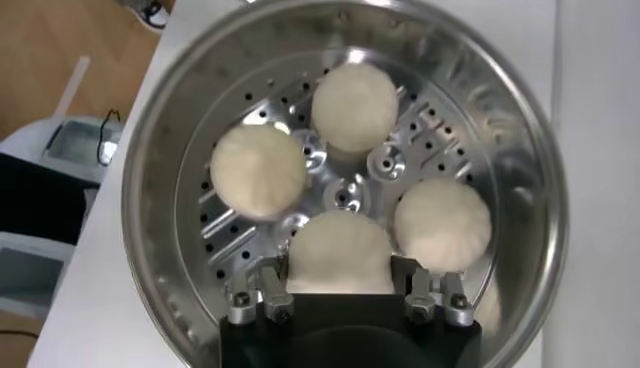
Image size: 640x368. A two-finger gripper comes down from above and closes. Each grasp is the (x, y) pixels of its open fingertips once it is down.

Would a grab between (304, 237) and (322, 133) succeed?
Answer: No

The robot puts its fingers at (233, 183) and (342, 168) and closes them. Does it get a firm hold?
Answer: No

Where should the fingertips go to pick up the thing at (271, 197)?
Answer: [[212, 201], [310, 149]]

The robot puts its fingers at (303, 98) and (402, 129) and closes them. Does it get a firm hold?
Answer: Yes

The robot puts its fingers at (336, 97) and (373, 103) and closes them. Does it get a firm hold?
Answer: No

